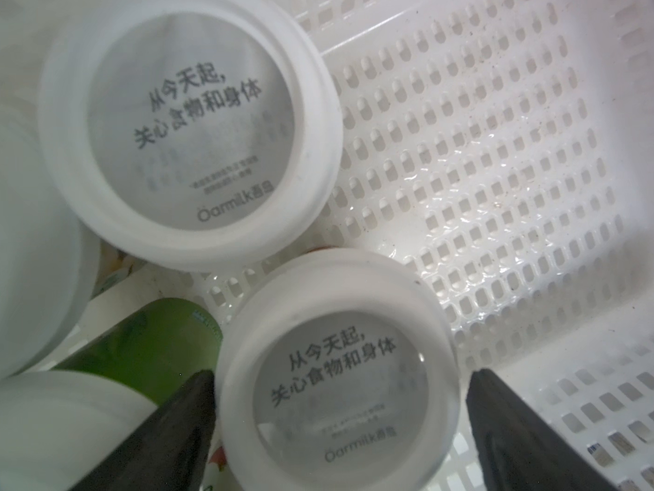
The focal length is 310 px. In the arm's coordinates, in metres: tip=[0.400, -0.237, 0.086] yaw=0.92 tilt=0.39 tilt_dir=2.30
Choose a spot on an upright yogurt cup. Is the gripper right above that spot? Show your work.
Upright yogurt cup: pixel (339, 415)
Spot straight below the gripper: (344, 385)
Offset right in the image ≈ -0.002 m
Offset up in the image ≈ -0.005 m
Image right, in the arm's axes = (cos(yaw), sin(yaw)) = (cos(0.92), sin(0.92)) = (0.606, 0.796)
Image up, in the arm's axes = (-sin(yaw), cos(yaw)) = (-0.796, 0.606)
Move = offset right × image right + offset up × image up = -0.002 × (0.606, 0.796) + (-0.005) × (-0.796, 0.606) = (0.003, -0.005) m
Goal = tip + move = (0.400, -0.237) + (0.003, -0.005) = (0.403, -0.242) m
Distance to move = √(0.003² + (-0.005)²) = 0.006 m
Lined up (within 0.02 m)? 0.006 < 0.02, so yes
